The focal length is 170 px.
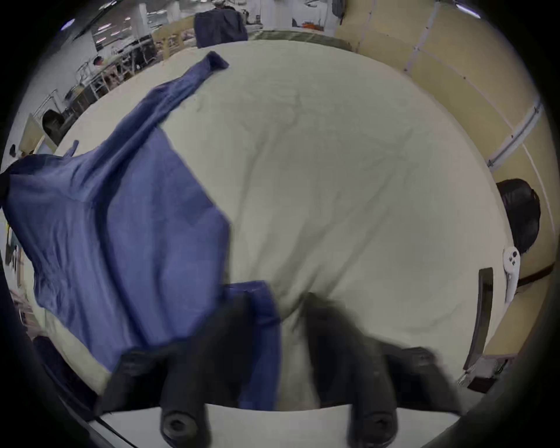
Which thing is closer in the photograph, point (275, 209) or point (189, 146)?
point (275, 209)

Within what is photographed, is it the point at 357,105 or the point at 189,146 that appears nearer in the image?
the point at 189,146

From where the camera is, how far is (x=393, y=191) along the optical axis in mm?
138

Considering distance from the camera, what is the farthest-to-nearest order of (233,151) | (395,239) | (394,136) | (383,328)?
(394,136), (233,151), (395,239), (383,328)

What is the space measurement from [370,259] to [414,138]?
23.0 centimetres

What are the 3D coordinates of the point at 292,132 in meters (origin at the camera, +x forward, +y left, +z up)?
(0.157, -0.013, 0.097)

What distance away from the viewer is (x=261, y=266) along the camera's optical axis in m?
0.110

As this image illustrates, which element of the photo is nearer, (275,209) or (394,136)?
(275,209)

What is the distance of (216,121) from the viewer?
162 mm

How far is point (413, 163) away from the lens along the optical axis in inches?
6.20

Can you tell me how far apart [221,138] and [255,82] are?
15.6 centimetres

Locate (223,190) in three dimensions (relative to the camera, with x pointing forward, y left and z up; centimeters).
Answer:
(12.9, 4.6, 2.8)

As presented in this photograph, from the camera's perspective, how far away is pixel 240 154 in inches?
5.64

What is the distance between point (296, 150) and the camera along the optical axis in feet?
0.485

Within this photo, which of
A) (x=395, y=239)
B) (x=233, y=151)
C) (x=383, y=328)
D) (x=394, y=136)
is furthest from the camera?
(x=394, y=136)

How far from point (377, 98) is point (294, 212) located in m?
0.307

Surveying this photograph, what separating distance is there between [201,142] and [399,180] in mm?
216

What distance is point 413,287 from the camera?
106mm

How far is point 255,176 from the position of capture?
13.5 cm

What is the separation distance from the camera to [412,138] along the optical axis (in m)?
0.179

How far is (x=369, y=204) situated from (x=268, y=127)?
12.9cm

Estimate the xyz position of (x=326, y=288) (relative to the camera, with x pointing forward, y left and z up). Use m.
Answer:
(0.107, -0.032, -0.044)

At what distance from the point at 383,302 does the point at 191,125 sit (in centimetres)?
26.9
